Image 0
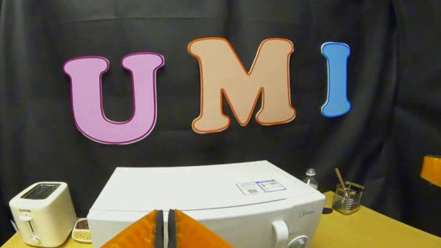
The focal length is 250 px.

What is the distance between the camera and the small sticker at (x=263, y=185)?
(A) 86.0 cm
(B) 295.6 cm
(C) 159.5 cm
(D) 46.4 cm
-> (D) 46.4 cm
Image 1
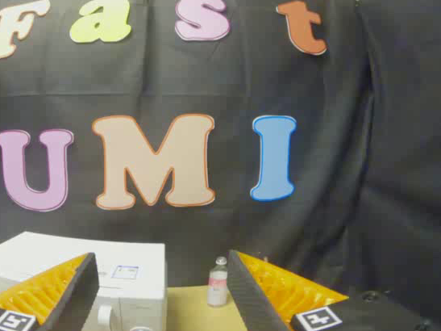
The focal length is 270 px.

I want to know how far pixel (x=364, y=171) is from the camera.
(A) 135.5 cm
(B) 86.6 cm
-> (B) 86.6 cm
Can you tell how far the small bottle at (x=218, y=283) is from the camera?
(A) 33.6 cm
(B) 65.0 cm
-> (B) 65.0 cm
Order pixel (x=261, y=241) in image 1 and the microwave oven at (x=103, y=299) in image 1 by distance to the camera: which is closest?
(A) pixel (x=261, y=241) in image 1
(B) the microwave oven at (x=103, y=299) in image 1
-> (B) the microwave oven at (x=103, y=299) in image 1
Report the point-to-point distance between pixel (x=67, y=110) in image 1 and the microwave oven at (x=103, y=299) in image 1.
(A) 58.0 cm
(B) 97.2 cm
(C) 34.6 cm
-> (A) 58.0 cm
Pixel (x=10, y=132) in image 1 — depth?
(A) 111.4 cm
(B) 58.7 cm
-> (B) 58.7 cm
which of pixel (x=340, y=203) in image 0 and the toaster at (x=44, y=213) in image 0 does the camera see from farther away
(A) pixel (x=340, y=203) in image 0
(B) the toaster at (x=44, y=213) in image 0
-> (A) pixel (x=340, y=203) in image 0
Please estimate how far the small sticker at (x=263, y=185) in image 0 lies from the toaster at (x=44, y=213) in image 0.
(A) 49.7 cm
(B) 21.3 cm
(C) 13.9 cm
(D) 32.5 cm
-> (A) 49.7 cm
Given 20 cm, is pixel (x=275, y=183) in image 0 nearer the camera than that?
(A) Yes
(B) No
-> (B) No
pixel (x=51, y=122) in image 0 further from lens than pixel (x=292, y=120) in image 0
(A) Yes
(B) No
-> (B) No
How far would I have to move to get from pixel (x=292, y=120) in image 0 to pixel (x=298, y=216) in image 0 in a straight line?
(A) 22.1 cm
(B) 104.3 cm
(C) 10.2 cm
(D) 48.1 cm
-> (D) 48.1 cm
